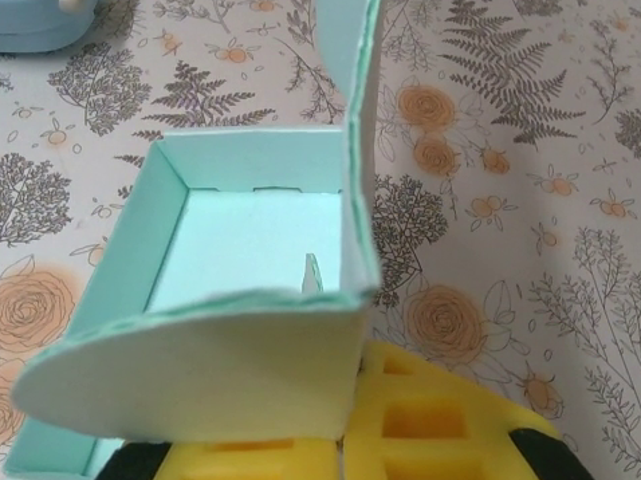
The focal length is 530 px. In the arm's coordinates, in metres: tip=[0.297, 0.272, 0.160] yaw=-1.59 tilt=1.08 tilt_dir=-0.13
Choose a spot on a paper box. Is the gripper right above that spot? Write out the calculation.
Paper box: pixel (246, 370)
Where the gripper would land: (263, 474)
Gap right in the image ~ -0.018 m
Gap up in the image ~ -0.011 m (measured parallel to the ground, though from here the point appears above the landing spot)
Image right, in the arm's axes = (cos(yaw), sin(yaw)) = (cos(-1.59), sin(-1.59)) = (-0.019, -1.000)
Image up, in the arm's axes = (-sin(yaw), cos(yaw)) = (1.000, -0.019)
Move = gap right * image right + gap up * image up = -0.018 * (-0.019, -1.000) + (-0.011) * (1.000, -0.019) = (-0.011, 0.018) m
Target = tip + move = (0.297, 0.272) + (-0.011, 0.018) = (0.286, 0.290) m
Length of the move = sqrt((-0.011)**2 + 0.018**2) = 0.021 m
Lined up (within 0.02 m)? 0.021 >= 0.02, so no
